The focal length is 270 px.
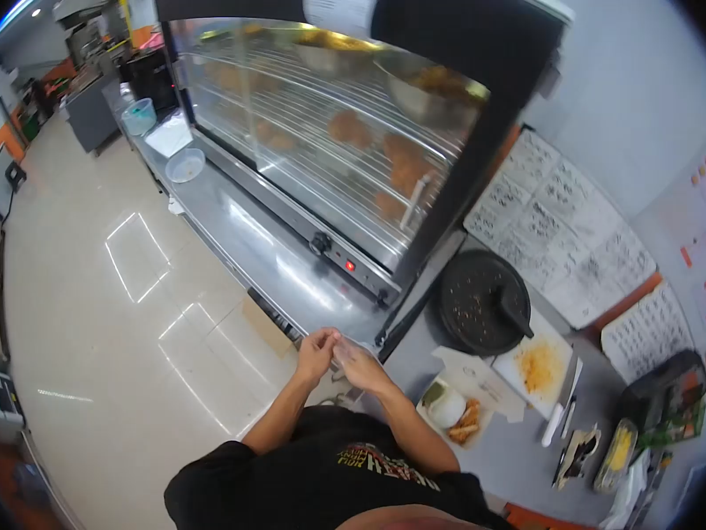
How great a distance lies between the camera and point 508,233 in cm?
71.9

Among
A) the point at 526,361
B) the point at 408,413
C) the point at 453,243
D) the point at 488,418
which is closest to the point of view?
the point at 408,413

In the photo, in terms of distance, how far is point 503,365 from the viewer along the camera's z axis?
24.53 inches

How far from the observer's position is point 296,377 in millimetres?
448

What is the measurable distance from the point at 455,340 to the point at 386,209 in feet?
1.158

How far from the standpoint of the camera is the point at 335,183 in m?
0.612

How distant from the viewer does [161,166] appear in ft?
2.785

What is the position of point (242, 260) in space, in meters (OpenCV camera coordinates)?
(-0.445, -0.017, 1.030)

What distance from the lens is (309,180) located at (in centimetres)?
61.9

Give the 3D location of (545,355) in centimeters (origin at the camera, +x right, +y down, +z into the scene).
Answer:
(58.7, 27.3, 64.1)

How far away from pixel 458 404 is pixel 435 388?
0.069 metres

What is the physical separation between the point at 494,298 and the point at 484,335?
4.42 inches

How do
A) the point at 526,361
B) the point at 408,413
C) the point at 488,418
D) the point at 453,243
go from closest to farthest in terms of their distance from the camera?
1. the point at 408,413
2. the point at 488,418
3. the point at 526,361
4. the point at 453,243

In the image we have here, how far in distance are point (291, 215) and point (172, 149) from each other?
0.704 meters

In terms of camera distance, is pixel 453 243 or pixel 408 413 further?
pixel 453 243

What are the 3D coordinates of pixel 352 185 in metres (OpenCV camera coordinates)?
(-0.001, -0.180, 0.599)

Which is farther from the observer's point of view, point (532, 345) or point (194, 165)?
point (194, 165)

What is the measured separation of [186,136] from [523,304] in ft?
4.606

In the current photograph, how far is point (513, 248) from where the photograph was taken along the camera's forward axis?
0.733m

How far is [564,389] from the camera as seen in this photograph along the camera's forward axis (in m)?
0.589

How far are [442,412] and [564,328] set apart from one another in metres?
0.567

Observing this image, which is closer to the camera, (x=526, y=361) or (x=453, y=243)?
(x=526, y=361)

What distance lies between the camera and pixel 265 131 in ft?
2.073
